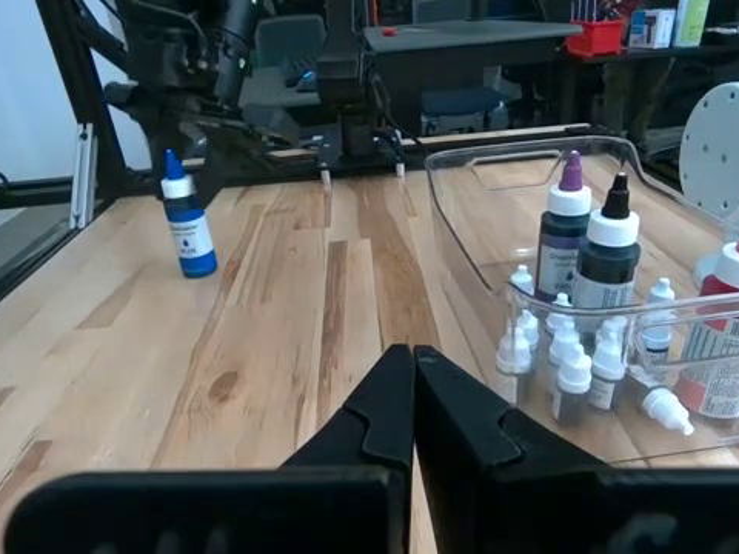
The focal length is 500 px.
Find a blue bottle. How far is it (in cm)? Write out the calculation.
Position in the image: (183, 213)
Edges: (167, 149), (203, 275)
Apparent size = √((203 − 167)² + (275 − 149)²) = 131 px
Actual size ≈ 12.0 cm
Distance from the camera = focal length × actual size ÷ apparent size = 500 × 12.0 ÷ 131 = 45.8 cm
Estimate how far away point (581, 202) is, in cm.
30.5
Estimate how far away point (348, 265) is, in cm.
48.3
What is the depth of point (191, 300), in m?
0.447
